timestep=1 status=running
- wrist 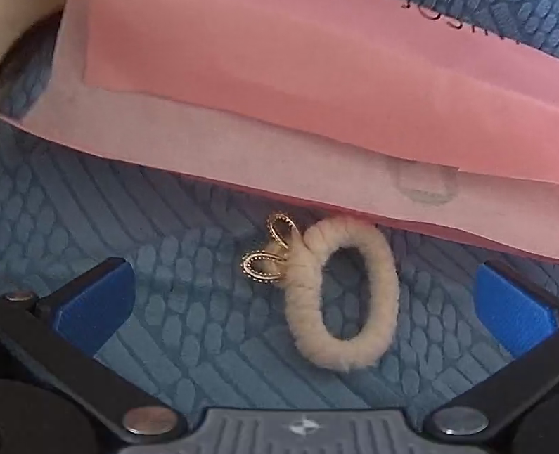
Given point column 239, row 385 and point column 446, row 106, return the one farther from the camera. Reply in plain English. Between point column 239, row 385 and point column 446, row 106, the more distant from the lens is point column 446, row 106.
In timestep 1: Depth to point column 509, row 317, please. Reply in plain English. The camera is separated from point column 509, row 317 by 0.12 meters.
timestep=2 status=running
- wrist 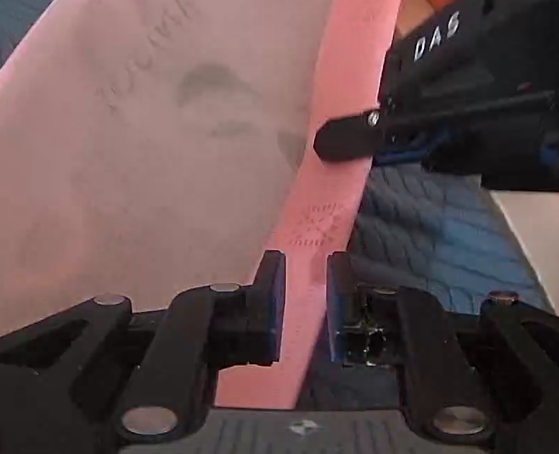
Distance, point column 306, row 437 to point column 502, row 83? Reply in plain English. Measured in 3D, the distance from point column 306, row 437 to point column 502, row 83 is 0.09 meters.
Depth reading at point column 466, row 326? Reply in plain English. From the lens, point column 466, row 326 is about 0.10 meters away.
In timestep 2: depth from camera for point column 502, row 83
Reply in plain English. The distance between the lens and point column 502, row 83 is 0.11 meters.
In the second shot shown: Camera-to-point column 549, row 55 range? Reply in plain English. The distance between the lens and point column 549, row 55 is 0.10 meters.
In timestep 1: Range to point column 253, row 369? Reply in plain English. From where the picture was taken, point column 253, row 369 is about 0.23 meters away.
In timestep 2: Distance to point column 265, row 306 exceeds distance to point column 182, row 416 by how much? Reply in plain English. Seen from the camera, point column 265, row 306 lies further off than point column 182, row 416 by about 0.04 meters.
